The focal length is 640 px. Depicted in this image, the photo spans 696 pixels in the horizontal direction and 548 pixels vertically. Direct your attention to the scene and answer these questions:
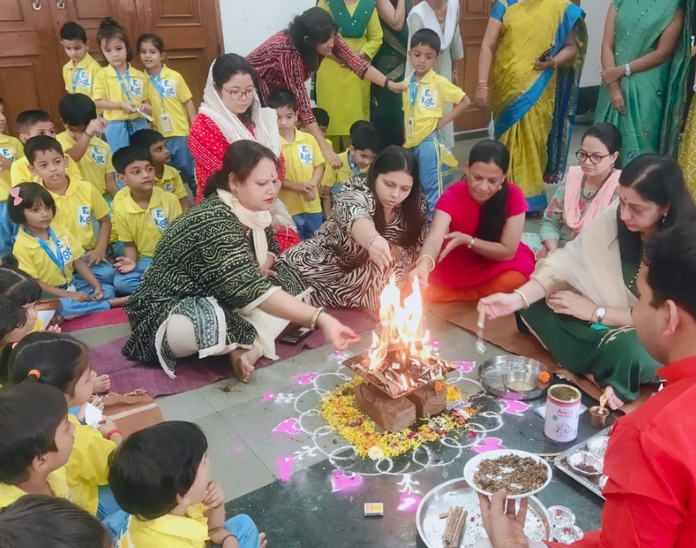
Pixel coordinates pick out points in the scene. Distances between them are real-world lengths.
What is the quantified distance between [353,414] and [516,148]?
136 inches

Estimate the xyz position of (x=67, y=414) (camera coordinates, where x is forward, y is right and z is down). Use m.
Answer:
(1.96, -0.85, 0.43)

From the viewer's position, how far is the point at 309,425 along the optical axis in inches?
113

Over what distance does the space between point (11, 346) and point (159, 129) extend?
11.7ft

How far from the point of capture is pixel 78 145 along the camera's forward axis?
483 centimetres

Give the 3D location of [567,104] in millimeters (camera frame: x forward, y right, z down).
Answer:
(5587, 1925, -1487)

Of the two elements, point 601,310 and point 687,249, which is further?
point 601,310

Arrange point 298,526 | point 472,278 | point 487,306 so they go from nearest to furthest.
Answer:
point 298,526 → point 487,306 → point 472,278

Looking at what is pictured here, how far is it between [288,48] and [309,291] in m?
1.98

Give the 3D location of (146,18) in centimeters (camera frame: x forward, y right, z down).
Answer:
(623, -193, -244)

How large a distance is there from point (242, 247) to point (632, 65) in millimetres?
3623

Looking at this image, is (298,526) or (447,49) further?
(447,49)

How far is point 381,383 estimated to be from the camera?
2.66 meters

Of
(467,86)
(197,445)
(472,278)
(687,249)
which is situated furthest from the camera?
(467,86)

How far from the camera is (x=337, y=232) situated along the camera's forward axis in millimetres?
3920

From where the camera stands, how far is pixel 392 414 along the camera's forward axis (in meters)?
2.69

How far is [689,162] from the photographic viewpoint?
15.7 feet

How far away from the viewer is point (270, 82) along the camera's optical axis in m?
4.94

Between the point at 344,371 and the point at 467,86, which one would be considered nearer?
the point at 344,371

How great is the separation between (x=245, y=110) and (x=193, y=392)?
6.28 feet

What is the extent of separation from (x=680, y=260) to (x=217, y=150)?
3.27 meters

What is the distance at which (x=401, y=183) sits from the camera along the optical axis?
3526 millimetres

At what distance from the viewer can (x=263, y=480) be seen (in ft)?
8.29
